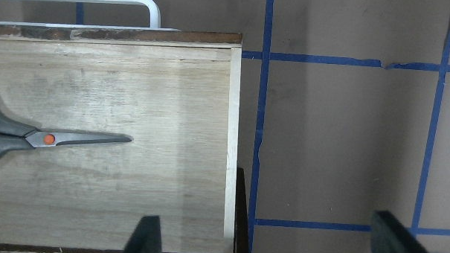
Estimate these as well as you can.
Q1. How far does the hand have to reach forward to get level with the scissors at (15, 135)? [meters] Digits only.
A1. 0.188

